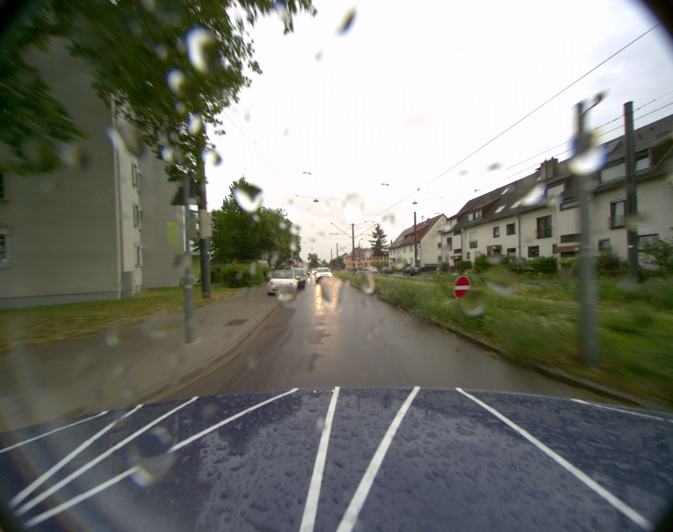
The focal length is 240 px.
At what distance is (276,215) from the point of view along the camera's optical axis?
200ft

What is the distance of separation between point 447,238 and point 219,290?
35678 mm

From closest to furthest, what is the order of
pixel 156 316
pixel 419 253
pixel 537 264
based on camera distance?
pixel 156 316, pixel 537 264, pixel 419 253

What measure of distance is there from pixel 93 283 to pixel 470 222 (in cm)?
3885

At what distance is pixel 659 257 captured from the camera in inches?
570

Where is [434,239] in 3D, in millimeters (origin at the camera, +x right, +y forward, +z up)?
(19939, 48806, 6071)

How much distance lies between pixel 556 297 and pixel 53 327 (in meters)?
17.2

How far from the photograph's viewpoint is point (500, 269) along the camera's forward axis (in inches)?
983

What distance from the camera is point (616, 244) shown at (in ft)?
57.2

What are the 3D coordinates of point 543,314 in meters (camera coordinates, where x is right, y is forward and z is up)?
(6.47, 7.43, -1.43)

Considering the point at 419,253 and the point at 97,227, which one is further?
the point at 419,253

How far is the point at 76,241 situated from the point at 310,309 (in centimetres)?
1114

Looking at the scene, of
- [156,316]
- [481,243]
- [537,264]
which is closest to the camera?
[156,316]

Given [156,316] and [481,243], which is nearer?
[156,316]

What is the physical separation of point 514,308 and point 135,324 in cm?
1192

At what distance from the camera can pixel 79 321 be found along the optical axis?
690 centimetres

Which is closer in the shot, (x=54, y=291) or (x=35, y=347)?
(x=35, y=347)

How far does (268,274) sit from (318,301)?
16.4 m

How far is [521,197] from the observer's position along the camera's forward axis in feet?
90.3

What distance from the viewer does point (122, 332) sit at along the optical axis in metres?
6.25

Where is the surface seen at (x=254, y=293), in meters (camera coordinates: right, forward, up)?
(-5.37, 15.19, -1.62)

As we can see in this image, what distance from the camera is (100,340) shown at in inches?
223

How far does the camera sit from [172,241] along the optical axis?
1811 centimetres
